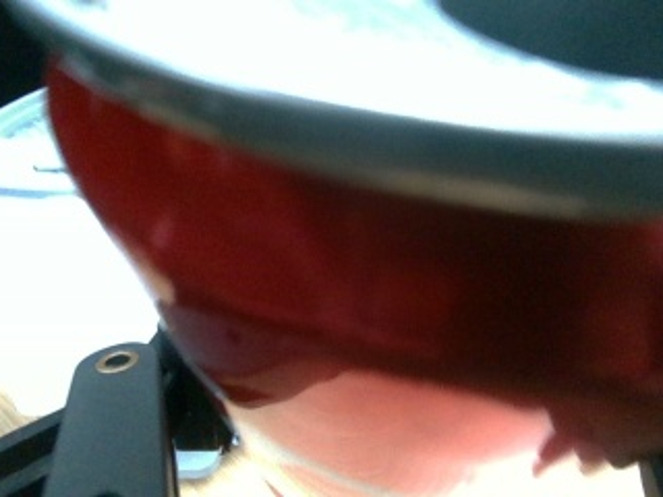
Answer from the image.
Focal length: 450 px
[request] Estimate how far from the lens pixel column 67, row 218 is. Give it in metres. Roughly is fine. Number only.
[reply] 0.22
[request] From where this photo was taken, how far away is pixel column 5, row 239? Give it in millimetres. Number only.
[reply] 221
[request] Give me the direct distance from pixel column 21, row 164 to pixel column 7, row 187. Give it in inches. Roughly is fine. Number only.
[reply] 1
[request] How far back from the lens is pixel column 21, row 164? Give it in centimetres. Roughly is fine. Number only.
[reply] 23
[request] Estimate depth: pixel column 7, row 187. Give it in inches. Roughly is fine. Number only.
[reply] 8
